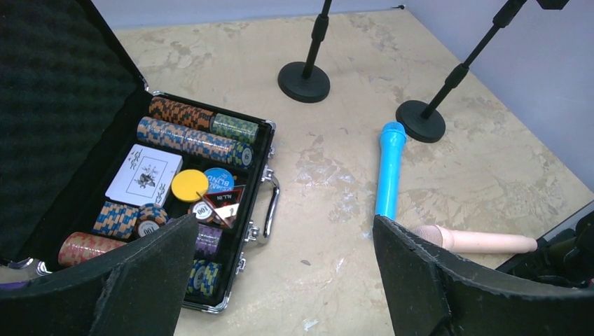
Ranking the spot at pixel 160,233 and the spot at pixel 52,261 by depth, the farther comes out as the spot at pixel 52,261.
In camera coordinates, the spot at pixel 47,192 has a depth of 13.6 in.
Depth-wise, of the spot at pixel 27,134 and the spot at pixel 311,269, the nearer is the spot at pixel 27,134.
The distance of the spot at pixel 311,269 from the spot at pixel 274,287 is about 2.3 in.
The distance between the camera and the spot at pixel 267,256 comes out to 16.5 in.
